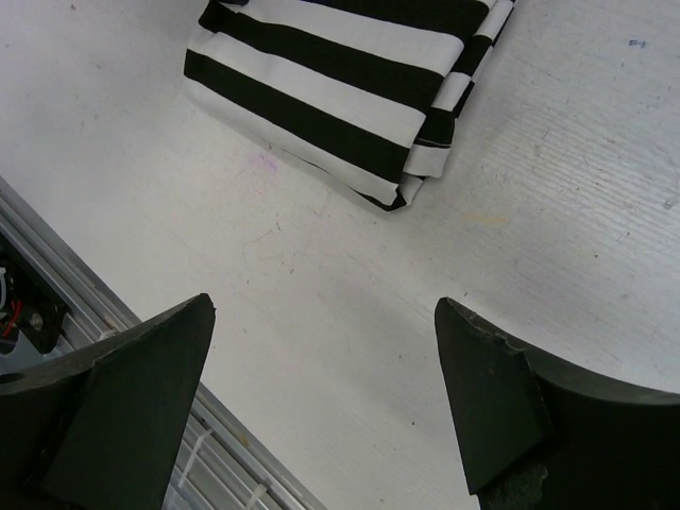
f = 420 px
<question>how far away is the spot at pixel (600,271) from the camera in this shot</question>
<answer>8.3 inches</answer>
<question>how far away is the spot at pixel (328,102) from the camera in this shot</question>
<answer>9.5 inches</answer>
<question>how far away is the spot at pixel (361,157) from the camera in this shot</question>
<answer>9.2 inches</answer>
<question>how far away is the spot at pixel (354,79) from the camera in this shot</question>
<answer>9.1 inches</answer>
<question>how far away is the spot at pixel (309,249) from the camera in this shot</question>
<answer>11.4 inches</answer>
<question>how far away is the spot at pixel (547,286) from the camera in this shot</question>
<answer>8.8 inches</answer>
